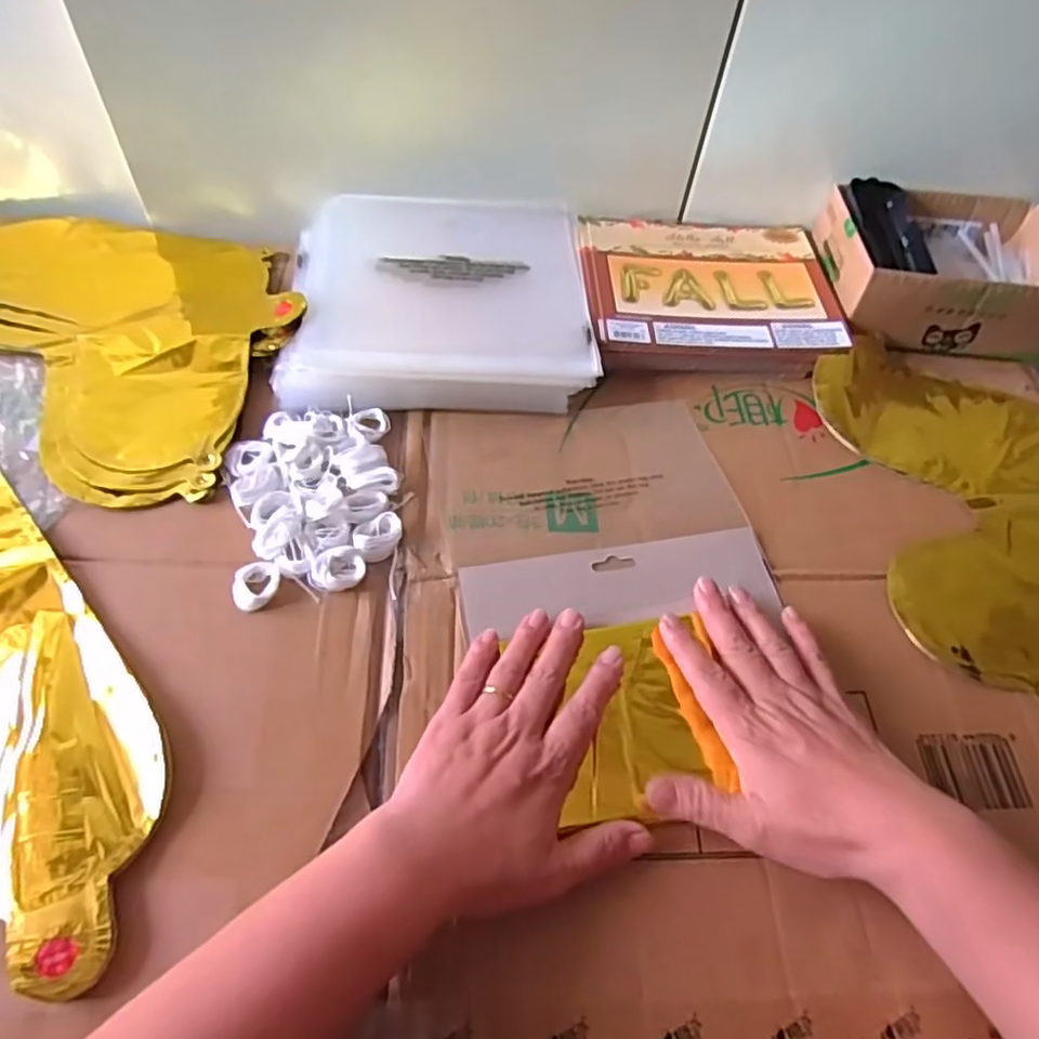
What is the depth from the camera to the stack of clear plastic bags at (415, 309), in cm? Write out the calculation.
Opposite edges: (273, 369), (601, 371)
Physical span across the view ≈ 25.5 cm
Span in pixels = √((601 − 273)² + (371 − 369)²) = 328 px
Focal length ≈ 720 px
Distance from the camera = focal length × physical span / span in pixels = 720 × 25.5 / 328 = 56.0 cm
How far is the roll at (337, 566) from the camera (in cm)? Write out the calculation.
Opposite edges: (309, 568), (366, 568)
Physical span across the view ≈ 3.4 cm
Span in pixels = 366 − 309 = 57 px
Distance from the camera = focal length × physical span / span in pixels = 720 × 3.4 / 57 = 42.9 cm
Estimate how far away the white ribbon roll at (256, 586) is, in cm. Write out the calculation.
Opposite edges: (256, 561), (256, 612)
Physical span across the view ≈ 2.9 cm
Span in pixels = 612 − 561 = 51 px
Distance from the camera = focal length × physical span / span in pixels = 720 × 2.9 / 51 = 40.9 cm
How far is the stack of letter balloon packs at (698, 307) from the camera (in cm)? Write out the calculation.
Opposite edges: (587, 297), (841, 307)
Physical span across the view ≈ 20.9 cm
Span in pixels = √((841 − 587)² + (307 − 297)²) = 254 px
Distance from the camera = focal length × physical span / span in pixels = 720 × 20.9 / 254 = 59.2 cm
